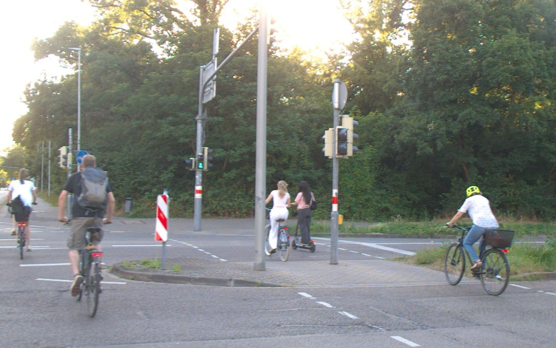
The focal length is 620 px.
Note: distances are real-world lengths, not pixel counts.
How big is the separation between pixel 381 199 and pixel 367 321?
82.8 feet

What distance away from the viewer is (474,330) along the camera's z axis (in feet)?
23.0

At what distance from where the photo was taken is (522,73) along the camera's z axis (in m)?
26.9

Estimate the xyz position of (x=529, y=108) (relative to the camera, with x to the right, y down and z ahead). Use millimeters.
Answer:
(11880, -2946, 28880)

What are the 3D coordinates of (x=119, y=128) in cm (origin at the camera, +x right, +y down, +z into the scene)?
(-897, -247, 3584)

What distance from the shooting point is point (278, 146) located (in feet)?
102

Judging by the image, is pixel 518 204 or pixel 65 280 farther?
pixel 518 204

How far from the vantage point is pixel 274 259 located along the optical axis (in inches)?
556

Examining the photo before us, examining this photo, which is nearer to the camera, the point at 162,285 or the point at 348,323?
the point at 348,323

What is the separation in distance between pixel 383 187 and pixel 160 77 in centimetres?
1363

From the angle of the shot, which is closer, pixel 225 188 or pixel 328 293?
pixel 328 293

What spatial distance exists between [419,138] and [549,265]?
678 inches

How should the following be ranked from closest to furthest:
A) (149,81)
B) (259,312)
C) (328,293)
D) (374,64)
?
(259,312) → (328,293) → (149,81) → (374,64)

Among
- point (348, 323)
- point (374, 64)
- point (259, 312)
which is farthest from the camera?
point (374, 64)

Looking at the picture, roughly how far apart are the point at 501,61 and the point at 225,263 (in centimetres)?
1932

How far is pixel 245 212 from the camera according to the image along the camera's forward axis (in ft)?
101

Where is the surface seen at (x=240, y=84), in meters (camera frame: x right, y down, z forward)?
(-1.90, -4.42, 32.43)

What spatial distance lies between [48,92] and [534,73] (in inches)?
1075

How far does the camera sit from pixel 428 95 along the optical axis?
3323cm

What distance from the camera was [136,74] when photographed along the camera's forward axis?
34712 mm

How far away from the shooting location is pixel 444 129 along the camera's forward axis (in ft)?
94.7

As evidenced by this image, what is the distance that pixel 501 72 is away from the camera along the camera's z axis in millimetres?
26996

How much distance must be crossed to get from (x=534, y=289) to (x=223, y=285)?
5.27m
